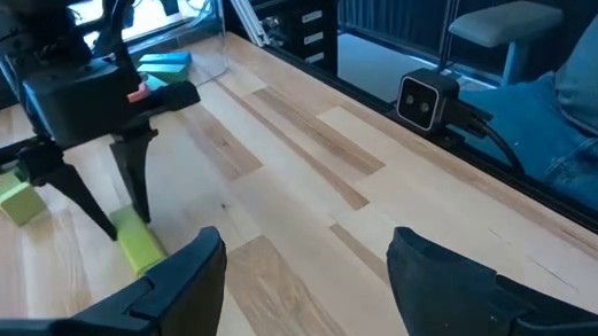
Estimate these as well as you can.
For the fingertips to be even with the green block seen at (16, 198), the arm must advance 210mm.
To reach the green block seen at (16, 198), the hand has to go left.
